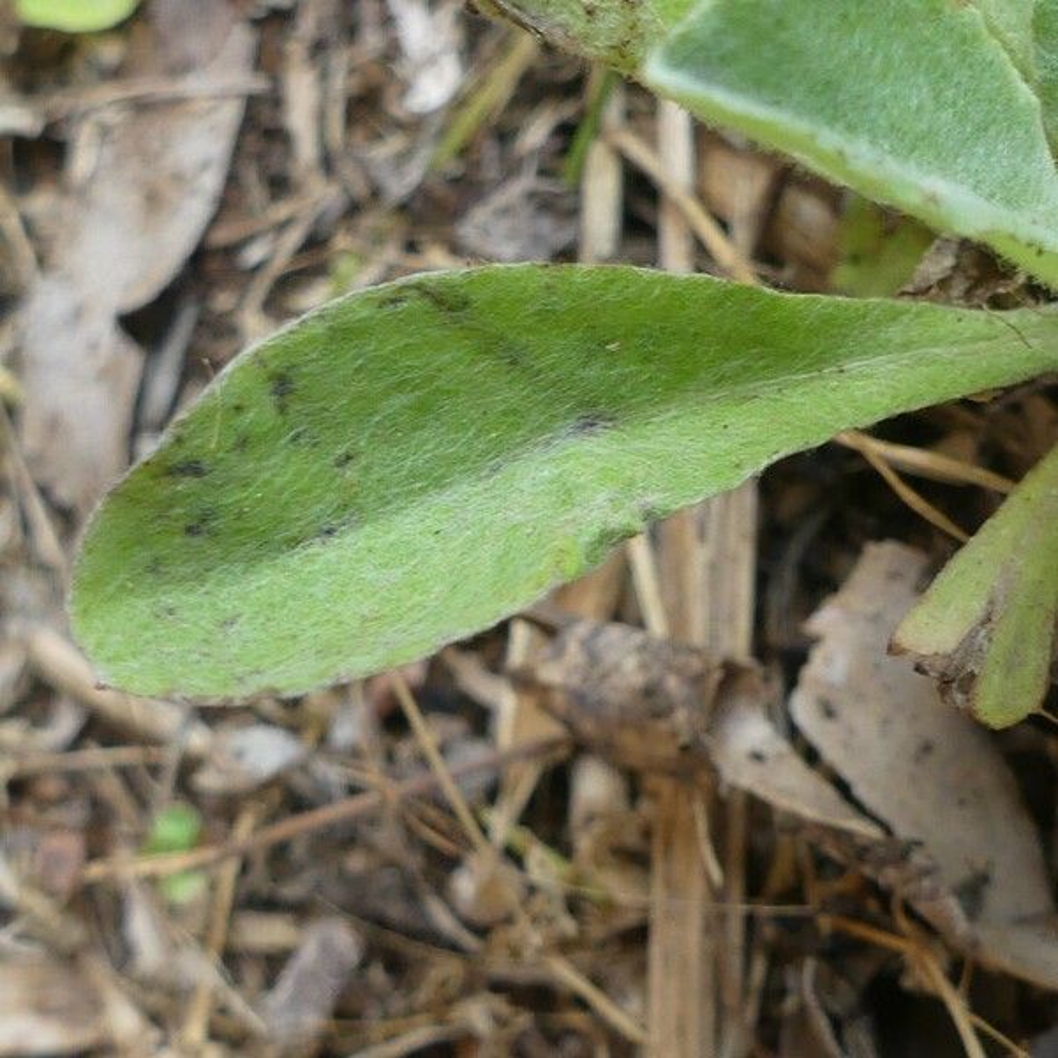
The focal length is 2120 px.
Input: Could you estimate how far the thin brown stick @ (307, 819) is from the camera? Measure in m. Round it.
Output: About 0.20 metres.
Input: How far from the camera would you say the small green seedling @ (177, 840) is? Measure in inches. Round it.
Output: About 8 inches.
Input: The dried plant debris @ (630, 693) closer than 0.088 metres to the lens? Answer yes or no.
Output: No.
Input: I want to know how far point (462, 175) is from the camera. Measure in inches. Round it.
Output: About 8 inches.
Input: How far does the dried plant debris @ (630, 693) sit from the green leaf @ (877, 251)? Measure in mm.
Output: About 41 millimetres.
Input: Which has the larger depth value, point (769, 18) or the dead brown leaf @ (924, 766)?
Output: The dead brown leaf @ (924, 766).
